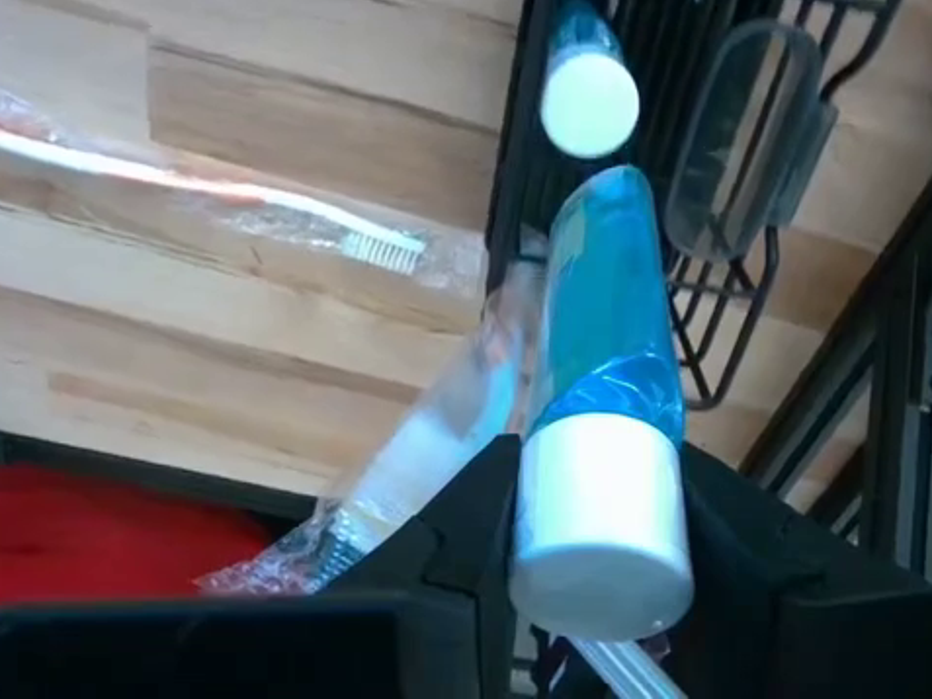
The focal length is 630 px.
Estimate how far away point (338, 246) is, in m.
0.27
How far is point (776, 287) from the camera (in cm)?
27.6
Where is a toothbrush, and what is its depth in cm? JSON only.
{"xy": [376, 246], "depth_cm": 26.9}
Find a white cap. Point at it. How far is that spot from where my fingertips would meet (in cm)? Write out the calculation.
Where the fingertips would meet: at (591, 453), depth ~ 10.9 cm
White cap: at (602, 565), depth ~ 7.3 cm
Ahead = object depth - fingertip depth = 7.3 - 10.9 = -3.6 cm
Right of the fingertips ~ -0.2 cm
Down from the fingertips ~ 0.7 cm
Total distance = sqrt(ahead**2 + right**2 + down**2) = sqrt((-3.6)**2 + (-0.2)**2 + 0.7**2) = 3.7 cm
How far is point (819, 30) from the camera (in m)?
0.22
